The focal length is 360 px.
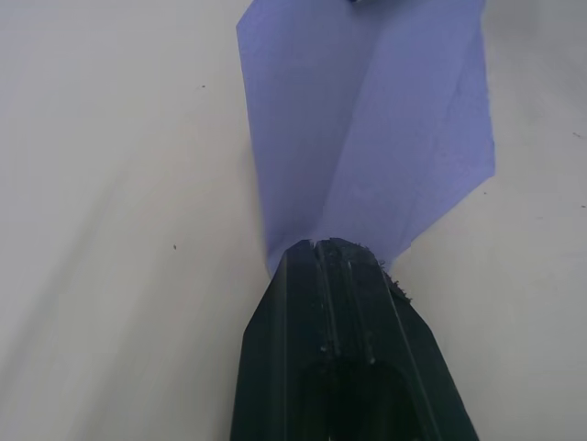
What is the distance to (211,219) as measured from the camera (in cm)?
12.3

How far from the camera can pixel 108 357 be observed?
0.351ft

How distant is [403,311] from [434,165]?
6.1 centimetres

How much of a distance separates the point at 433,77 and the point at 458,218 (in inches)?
1.98

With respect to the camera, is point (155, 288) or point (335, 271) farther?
point (155, 288)

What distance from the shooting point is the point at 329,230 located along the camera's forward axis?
0.338 feet

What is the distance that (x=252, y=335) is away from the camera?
0.062m

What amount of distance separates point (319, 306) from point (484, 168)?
80mm

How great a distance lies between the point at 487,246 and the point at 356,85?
0.219ft

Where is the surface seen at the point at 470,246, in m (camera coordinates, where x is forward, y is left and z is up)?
(0.109, -0.053, -0.008)

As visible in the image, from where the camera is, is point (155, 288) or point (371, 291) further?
point (155, 288)

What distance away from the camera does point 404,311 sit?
64 mm

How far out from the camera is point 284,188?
0.110m

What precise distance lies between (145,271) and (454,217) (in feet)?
0.325

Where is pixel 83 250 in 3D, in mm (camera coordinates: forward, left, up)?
(125, 73, -11)

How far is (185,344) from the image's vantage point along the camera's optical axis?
4.15 inches

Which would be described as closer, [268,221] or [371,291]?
[371,291]

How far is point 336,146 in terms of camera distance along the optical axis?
113 millimetres

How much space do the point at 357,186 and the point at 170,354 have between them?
7.4 centimetres

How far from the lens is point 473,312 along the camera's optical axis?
0.337ft

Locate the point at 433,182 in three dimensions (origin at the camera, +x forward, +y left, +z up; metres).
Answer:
(0.107, -0.041, 0.011)
